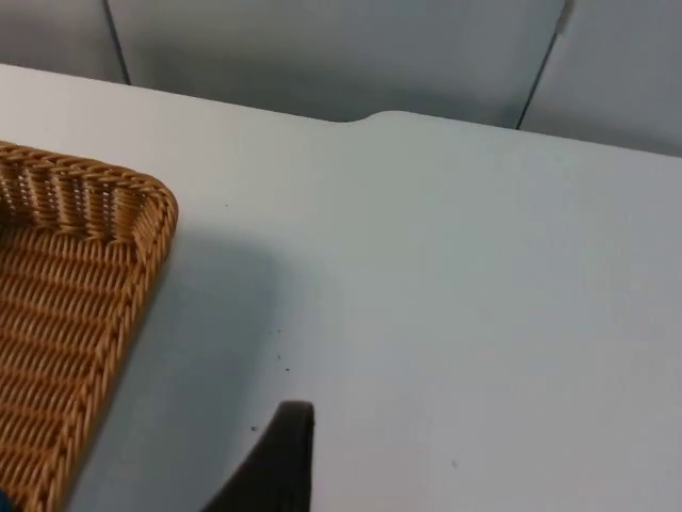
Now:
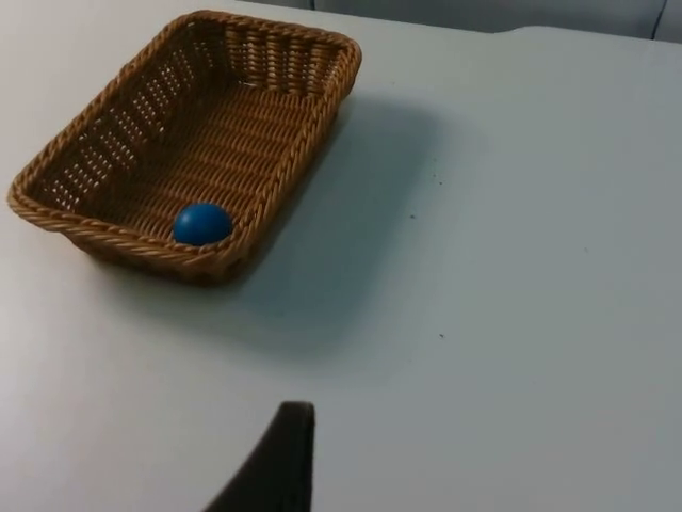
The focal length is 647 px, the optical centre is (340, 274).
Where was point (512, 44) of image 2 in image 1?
[367, 137]
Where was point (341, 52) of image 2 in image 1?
[151, 202]
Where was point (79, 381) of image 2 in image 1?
out of view
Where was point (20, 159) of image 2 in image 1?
out of view
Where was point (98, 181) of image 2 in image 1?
out of view
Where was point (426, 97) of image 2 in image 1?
[268, 228]
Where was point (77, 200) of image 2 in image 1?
out of view
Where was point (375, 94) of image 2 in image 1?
[205, 225]
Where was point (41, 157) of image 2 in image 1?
out of view
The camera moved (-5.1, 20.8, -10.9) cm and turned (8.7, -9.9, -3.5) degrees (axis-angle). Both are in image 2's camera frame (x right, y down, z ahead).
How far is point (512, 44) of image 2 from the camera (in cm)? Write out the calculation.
Match in image 1: (367, 137)
Lens distortion: small
Without the rotation = (367, 137) rotated by (-8.7, 9.9, 3.5) degrees = (485, 241)
Shift in y = 241 − 44 = 197 px
Pixels from centre = 241 − 274 = -33 px
Depth = (focal length × move down − pixels from centre × move ahead) ÷ shift = (647 × 20.8 − (-33) × (-10.9)) ÷ 197 = (13457.6 − 359.7) ÷ 197 = 13097.9 ÷ 197 = 66.5 cm
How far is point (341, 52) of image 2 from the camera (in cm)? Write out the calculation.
Match in image 1: (151, 202)
Lens distortion: small
Without the rotation = (151, 202) rotated by (-8.7, 9.9, 3.5) degrees = (270, 294)
Shift in y = 294 − 52 = 242 px
Pixels from centre = 294 − 274 = 20 px
Depth = (focal length × move down − pixels from centre × move ahead) ÷ shift = (647 × 20.8 − 20 × (-10.9)) ÷ 242 = (13457.6 − (-218)) ÷ 242 = 13675.6 ÷ 242 = 56.5 cm
